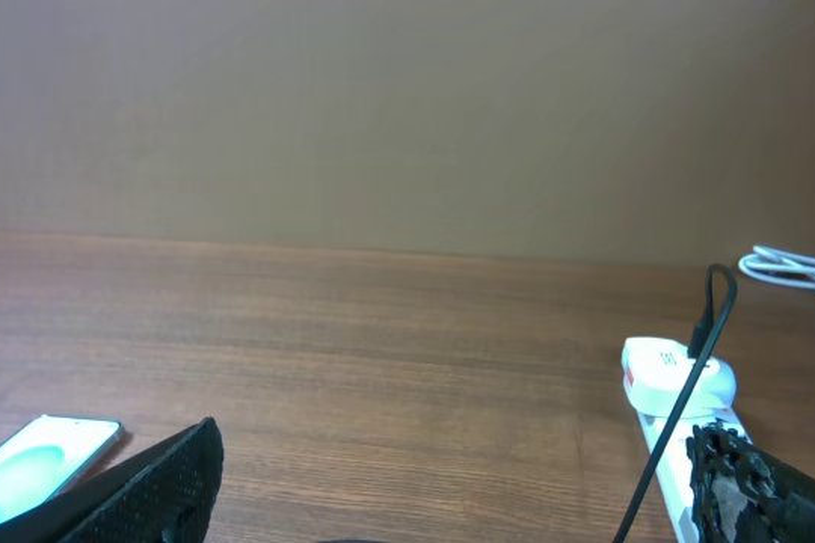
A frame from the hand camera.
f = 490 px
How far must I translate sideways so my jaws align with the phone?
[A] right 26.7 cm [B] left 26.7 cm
B

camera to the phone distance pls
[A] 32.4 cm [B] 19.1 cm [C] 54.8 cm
A

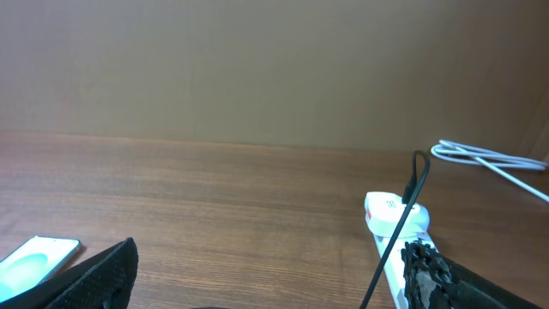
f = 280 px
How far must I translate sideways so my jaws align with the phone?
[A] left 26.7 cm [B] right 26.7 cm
A

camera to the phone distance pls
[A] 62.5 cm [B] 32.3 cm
B

